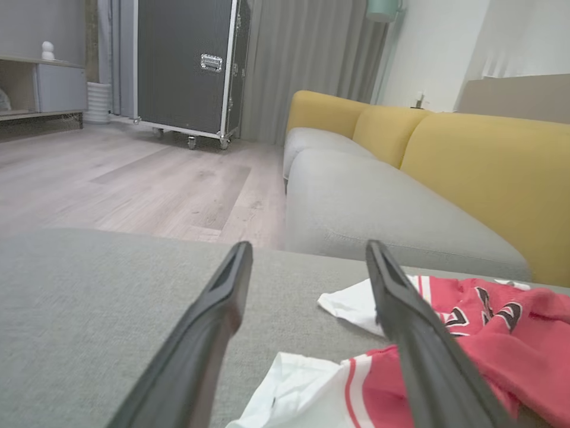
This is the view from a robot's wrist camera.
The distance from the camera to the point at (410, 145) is one hundred fifty-three centimetres.
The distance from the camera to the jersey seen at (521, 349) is twenty centimetres.
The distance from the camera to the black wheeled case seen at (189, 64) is two hundred thirty centimetres.
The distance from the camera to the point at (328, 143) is one hundred eighty-seven centimetres.
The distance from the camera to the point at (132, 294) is twenty-seven centimetres.
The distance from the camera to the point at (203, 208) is one hundred forty-three centimetres.
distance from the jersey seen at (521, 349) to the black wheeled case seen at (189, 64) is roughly two hundred sixty centimetres
